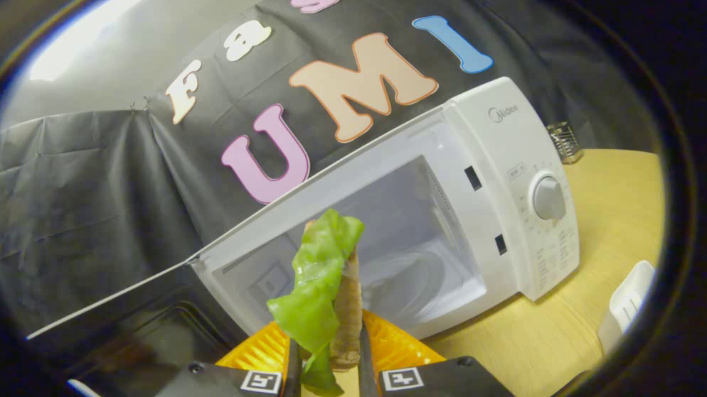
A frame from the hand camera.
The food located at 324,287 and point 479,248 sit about one hundred sixty-two millimetres from each other.
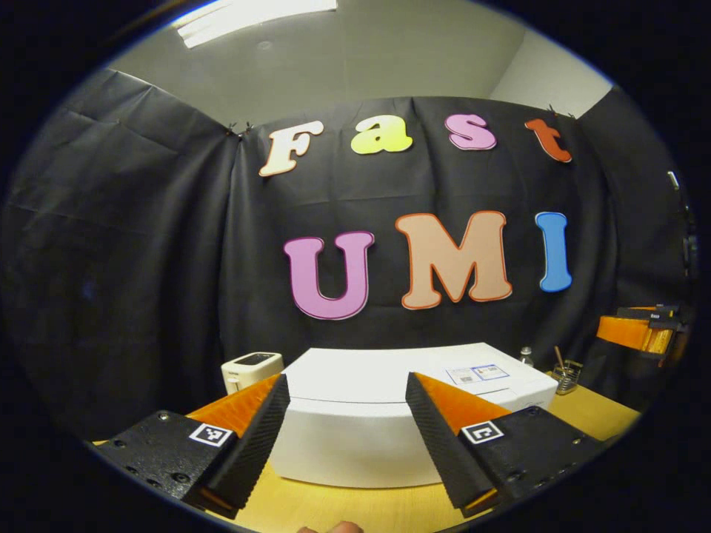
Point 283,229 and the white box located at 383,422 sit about seven hundred forty-seven millimetres from each other.
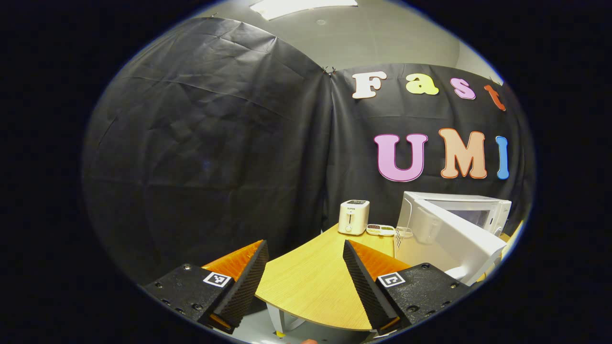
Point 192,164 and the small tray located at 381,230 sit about eight hundred forty-eight millimetres from each other.
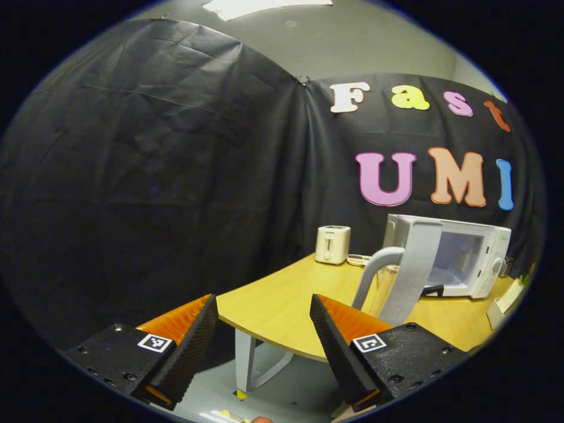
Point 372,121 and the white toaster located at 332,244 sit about seven hundred eighty-eight millimetres from each other.
